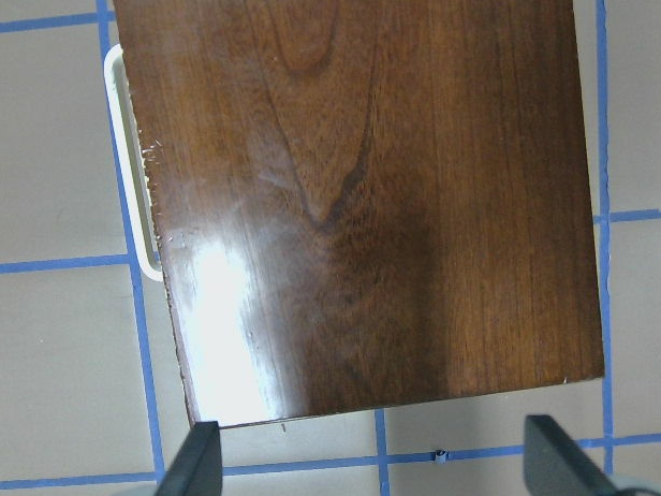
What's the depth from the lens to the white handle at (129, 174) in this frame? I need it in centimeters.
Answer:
36
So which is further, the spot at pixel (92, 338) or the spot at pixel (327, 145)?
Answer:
spot at pixel (92, 338)
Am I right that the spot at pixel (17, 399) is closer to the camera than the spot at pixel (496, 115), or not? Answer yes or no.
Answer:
no
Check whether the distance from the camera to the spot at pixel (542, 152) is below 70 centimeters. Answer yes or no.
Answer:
yes
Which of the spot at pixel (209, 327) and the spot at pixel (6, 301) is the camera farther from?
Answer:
spot at pixel (6, 301)
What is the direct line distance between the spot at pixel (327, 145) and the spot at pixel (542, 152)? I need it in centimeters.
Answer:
13
